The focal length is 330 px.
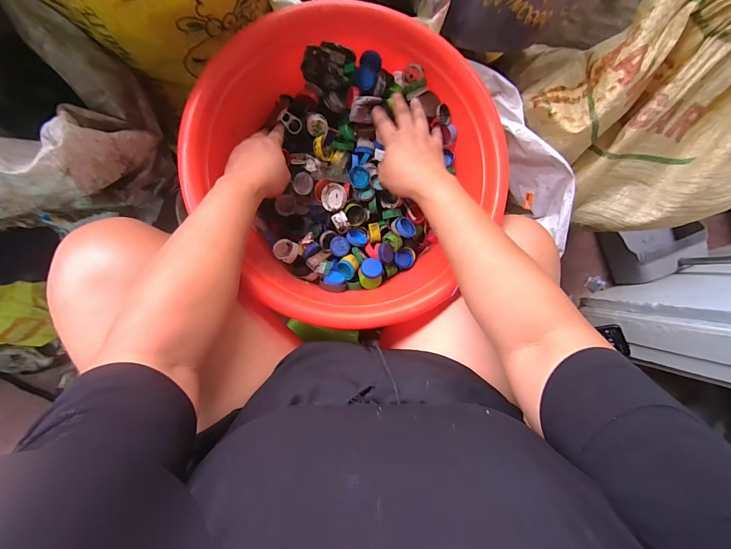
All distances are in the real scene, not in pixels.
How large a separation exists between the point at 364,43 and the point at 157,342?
17.07 inches

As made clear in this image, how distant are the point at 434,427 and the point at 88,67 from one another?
56.3cm

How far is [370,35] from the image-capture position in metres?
0.428

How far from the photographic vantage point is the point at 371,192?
1.564ft

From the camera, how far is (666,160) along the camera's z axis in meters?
0.546

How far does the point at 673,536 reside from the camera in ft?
0.512

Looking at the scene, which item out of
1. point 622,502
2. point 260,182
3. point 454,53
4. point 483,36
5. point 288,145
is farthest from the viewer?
point 483,36

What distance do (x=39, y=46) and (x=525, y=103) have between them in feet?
2.250

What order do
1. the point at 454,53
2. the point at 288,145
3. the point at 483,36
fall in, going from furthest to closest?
the point at 483,36, the point at 288,145, the point at 454,53

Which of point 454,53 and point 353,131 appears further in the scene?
point 353,131

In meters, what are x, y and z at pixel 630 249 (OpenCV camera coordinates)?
(0.694, -0.065, 0.855)

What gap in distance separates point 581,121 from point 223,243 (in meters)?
0.559

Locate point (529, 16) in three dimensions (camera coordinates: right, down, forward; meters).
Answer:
(0.260, -0.408, 0.517)

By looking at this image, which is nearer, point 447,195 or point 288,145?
point 447,195

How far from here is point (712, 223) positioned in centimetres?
93.3

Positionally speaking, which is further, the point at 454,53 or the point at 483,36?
the point at 483,36

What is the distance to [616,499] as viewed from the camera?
0.587 ft

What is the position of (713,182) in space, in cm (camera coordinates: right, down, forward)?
(53.8, -14.2, 50.5)

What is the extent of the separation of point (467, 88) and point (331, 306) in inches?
13.16

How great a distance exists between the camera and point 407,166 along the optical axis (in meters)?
0.382

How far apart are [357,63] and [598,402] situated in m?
0.471

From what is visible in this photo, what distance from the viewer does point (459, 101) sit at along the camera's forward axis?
1.449 ft

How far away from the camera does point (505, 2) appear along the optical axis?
0.512 m
